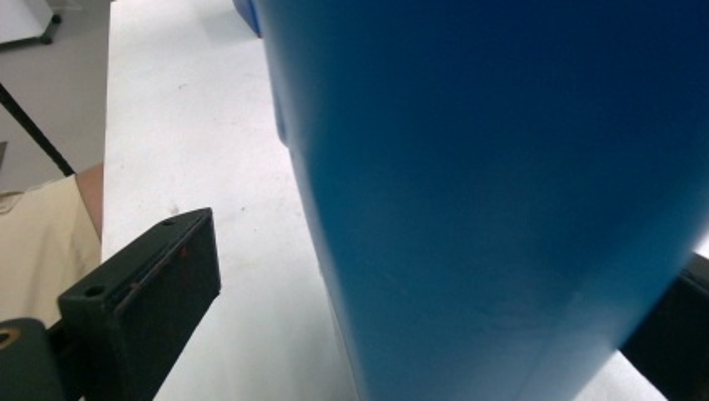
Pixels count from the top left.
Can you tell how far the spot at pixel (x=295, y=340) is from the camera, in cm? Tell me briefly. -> The range from the camera to the spot at pixel (x=295, y=340) is 15.5 centimetres.
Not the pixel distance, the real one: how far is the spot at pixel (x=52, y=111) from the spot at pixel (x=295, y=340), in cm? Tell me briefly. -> Straight-line distance, the spot at pixel (x=52, y=111) to the spot at pixel (x=295, y=340): 218.2 centimetres.
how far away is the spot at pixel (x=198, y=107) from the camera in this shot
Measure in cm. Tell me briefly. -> The range from the camera to the spot at pixel (x=198, y=107) is 28.5 centimetres.
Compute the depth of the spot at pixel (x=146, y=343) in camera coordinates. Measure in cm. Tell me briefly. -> The camera sees the spot at pixel (x=146, y=343) at a depth of 6.5 centimetres.
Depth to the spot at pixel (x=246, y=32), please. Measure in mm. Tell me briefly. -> The spot at pixel (x=246, y=32) is at a depth of 382 millimetres.
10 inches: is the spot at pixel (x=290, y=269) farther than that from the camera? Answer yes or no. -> No
